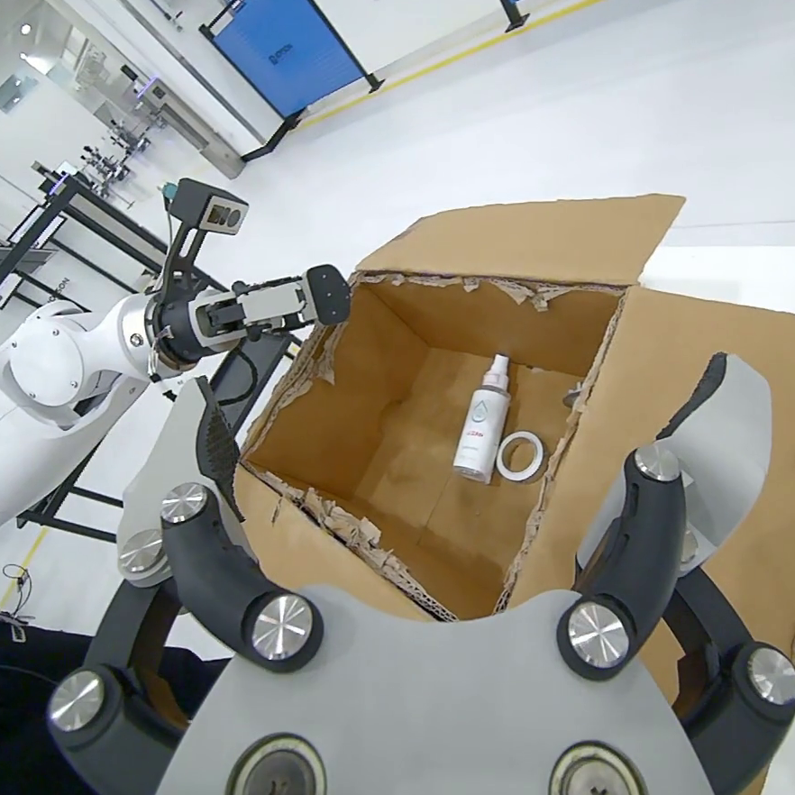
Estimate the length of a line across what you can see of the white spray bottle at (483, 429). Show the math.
Real size ≈ 13.6 cm
Edges: (470, 478), (505, 355)
Size in the image = √((505 − 470)² + (478 − 355)²) = 128 px
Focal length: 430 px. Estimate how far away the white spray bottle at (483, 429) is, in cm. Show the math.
Depth = focal length × real size ÷ size in the image = 430 × 13.6 ÷ 128 = 45.7 cm
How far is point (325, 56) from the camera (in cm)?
358.9
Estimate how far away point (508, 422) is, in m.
0.457
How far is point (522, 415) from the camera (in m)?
0.454
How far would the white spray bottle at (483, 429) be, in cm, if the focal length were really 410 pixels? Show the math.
Depth = focal length × real size ÷ size in the image = 410 × 13.6 ÷ 128 = 43.6 cm
